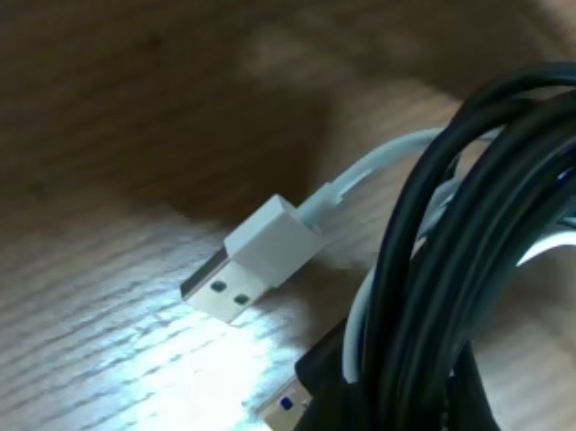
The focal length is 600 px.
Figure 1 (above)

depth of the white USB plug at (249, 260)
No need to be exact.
approximately 5 in

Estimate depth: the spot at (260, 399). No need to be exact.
approximately 6 in

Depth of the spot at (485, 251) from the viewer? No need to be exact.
approximately 3 in

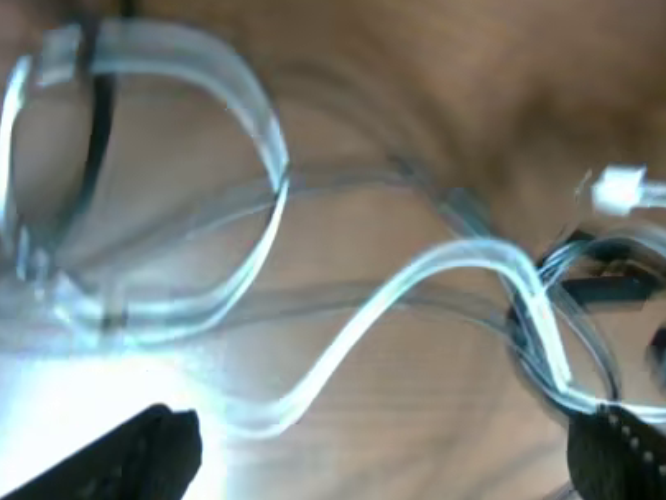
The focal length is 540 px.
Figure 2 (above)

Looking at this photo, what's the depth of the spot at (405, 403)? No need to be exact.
approximately 11 in

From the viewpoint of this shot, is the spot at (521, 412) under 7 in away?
no

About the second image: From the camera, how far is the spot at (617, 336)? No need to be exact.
approximately 13 in

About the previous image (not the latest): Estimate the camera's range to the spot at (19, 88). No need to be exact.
approximately 5 in

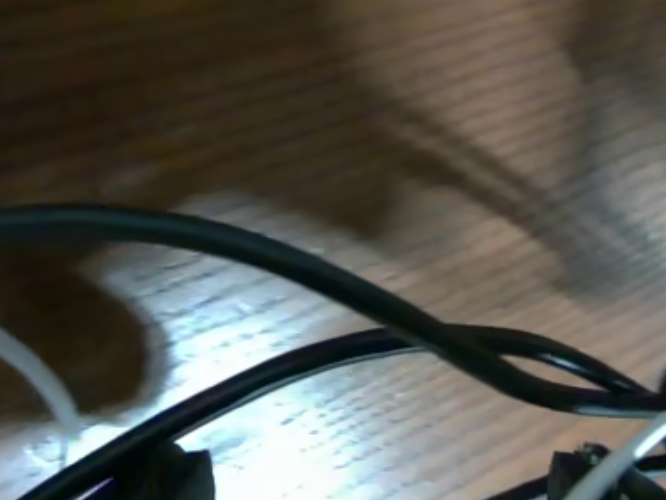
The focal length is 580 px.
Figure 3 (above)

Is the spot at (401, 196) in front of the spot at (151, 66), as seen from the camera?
no

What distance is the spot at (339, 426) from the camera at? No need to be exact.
approximately 5 in

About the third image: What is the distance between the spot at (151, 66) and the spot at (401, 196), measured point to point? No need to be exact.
approximately 2 in

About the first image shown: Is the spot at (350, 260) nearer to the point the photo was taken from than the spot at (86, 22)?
no

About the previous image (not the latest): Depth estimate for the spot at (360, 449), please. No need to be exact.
approximately 11 in

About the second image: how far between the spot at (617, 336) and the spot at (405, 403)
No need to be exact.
approximately 6 in

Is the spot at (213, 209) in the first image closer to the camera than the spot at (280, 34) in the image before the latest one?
yes

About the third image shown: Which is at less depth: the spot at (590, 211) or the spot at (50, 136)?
the spot at (50, 136)

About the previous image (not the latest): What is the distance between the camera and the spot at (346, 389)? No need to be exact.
approximately 10 in

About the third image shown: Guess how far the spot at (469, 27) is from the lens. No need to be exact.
approximately 4 in

